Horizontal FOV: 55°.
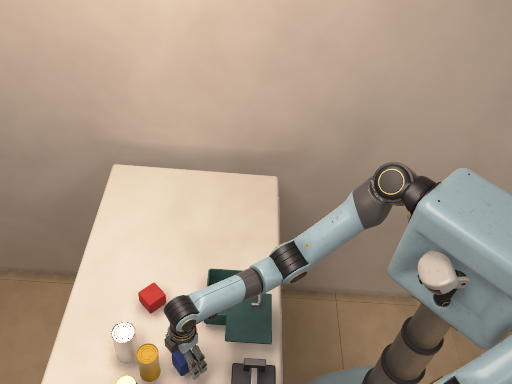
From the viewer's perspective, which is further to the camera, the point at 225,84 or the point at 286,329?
the point at 286,329

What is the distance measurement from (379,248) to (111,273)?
134.5cm

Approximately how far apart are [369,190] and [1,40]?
1.294 m

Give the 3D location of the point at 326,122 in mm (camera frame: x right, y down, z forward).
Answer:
(264, -260, 1836)

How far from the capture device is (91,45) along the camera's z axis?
162.7cm

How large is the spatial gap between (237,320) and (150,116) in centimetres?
85.6

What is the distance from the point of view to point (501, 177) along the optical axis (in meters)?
2.021

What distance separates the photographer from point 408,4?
1.506 metres

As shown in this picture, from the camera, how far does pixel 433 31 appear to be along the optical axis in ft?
5.143

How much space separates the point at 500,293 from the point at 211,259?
866 millimetres

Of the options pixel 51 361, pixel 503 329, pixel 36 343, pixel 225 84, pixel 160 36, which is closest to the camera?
pixel 503 329

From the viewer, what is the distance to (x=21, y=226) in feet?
7.576

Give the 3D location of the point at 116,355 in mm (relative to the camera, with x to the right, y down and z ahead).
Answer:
(-384, 450, 1351)

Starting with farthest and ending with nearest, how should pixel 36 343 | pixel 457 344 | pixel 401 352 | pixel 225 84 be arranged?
pixel 457 344
pixel 36 343
pixel 225 84
pixel 401 352

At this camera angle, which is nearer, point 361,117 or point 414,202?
point 414,202

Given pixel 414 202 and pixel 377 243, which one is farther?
pixel 377 243

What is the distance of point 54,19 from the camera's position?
1564mm

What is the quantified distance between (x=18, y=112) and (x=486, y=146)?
5.864 ft

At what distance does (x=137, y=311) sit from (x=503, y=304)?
975 mm

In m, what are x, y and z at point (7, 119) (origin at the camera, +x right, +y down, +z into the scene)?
(-0.940, -0.274, 1.856)

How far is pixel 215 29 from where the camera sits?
62.11 inches

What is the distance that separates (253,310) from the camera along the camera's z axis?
1413mm

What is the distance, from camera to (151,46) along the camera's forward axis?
5.332ft
